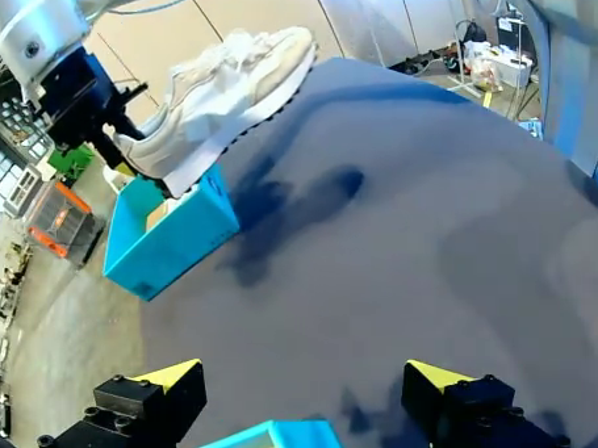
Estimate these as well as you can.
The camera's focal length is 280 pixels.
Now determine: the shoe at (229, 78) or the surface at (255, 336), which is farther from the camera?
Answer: surface at (255, 336)
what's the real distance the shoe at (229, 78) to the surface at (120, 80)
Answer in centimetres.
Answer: 241.2
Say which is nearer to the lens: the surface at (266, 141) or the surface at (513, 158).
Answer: surface at (513, 158)
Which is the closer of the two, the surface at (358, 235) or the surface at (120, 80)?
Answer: surface at (358, 235)
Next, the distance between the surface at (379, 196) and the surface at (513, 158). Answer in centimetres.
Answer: 29.0
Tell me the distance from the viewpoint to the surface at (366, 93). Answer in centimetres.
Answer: 73.6
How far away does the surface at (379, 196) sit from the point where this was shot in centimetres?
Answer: 48.6
